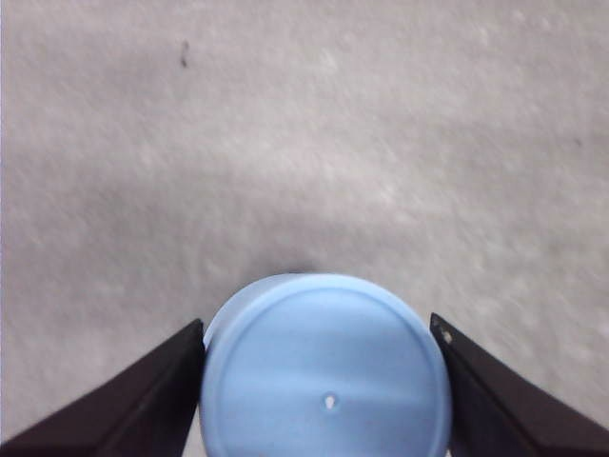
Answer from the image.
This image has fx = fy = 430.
the point at (256, 358) depth: 10 centimetres.
the point at (315, 283) camera depth: 10 centimetres.
viewer distance to the point at (459, 73): 26 centimetres.
